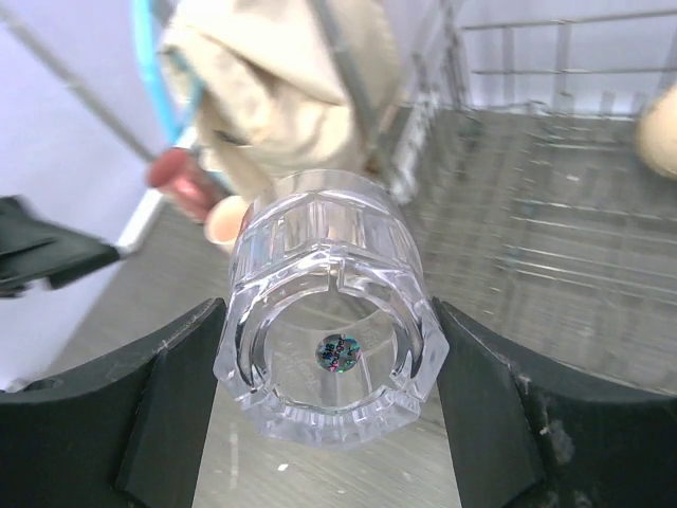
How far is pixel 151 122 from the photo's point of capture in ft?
2.766

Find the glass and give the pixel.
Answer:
[328, 328]

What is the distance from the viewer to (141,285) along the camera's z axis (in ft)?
2.469

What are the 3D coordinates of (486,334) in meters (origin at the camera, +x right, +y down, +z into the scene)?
(0.040, 0.020, 0.107)

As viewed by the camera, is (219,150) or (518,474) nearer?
(518,474)

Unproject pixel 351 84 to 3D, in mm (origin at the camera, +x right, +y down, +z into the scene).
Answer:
(20, -187, 444)

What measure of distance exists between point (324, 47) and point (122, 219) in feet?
2.046

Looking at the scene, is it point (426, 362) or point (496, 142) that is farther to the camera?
point (496, 142)

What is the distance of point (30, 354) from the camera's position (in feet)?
2.512

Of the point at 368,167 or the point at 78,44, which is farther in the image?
the point at 78,44

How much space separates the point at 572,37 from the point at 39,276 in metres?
0.625

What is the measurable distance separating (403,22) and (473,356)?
580mm

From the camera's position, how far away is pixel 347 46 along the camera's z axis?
1.405 feet

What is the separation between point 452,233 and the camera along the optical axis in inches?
22.21

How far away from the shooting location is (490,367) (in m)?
0.090

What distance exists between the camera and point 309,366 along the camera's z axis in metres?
0.129

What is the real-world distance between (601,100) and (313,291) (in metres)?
0.615

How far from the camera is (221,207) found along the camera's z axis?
2.089 feet
